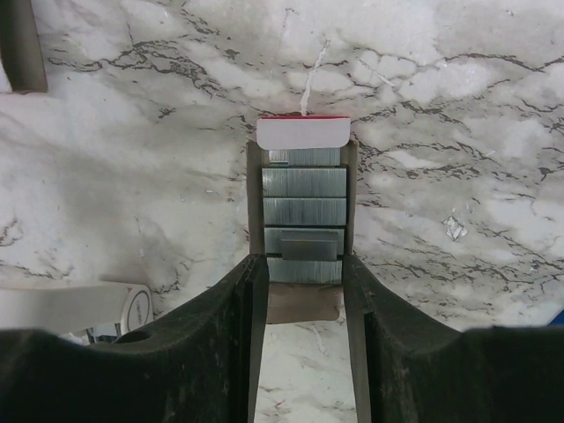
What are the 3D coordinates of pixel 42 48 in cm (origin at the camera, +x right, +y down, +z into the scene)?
(-9.3, -6.4, 15.7)

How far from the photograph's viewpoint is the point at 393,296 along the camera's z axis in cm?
9.6

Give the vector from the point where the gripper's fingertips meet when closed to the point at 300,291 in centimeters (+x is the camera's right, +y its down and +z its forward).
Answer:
(0.0, 1.6, 2.4)

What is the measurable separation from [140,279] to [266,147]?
3.84 inches

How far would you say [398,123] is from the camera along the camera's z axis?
14.9cm

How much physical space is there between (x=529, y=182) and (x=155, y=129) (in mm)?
157

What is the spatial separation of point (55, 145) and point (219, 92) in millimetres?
77

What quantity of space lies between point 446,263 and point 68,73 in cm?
17.8

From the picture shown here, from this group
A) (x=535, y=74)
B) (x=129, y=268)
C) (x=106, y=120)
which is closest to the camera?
(x=535, y=74)

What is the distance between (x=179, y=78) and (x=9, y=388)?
13.9 cm

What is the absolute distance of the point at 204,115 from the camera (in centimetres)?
15.8

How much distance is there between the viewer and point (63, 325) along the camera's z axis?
134 mm

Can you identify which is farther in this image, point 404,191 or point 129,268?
point 129,268

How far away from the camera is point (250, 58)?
14.8 cm

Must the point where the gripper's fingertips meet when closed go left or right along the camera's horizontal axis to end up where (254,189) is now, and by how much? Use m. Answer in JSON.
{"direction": "left", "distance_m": 0.020}

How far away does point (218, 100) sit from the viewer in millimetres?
155

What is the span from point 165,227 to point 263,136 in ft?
0.23

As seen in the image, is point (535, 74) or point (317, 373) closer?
point (535, 74)

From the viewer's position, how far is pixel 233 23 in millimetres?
144

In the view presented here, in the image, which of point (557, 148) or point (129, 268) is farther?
point (129, 268)

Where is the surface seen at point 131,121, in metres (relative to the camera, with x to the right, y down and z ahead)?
(-0.061, -0.037, 0.163)

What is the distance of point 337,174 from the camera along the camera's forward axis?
152 millimetres

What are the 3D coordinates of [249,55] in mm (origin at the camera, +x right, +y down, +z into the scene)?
(-12, -59, 147)

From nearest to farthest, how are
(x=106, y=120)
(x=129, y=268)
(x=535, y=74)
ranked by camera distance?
(x=535, y=74) < (x=106, y=120) < (x=129, y=268)

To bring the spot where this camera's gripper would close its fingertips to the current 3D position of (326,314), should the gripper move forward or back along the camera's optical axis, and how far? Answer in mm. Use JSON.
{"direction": "forward", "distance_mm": 23}

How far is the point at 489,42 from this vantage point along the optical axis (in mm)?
134

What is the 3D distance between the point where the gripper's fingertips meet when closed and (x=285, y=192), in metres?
0.03
